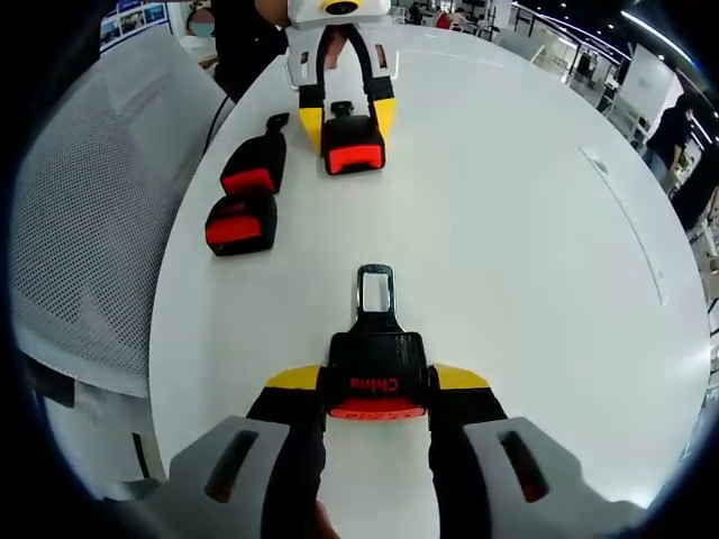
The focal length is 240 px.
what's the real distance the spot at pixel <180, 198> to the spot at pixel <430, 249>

About 28.1 cm.

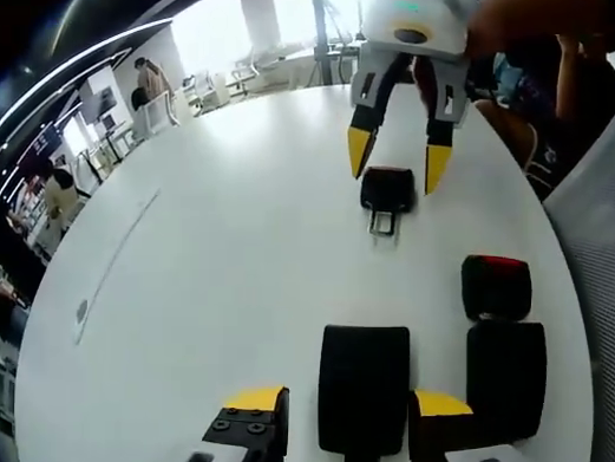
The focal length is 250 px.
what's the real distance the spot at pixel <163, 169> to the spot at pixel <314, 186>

About 33.9 cm.

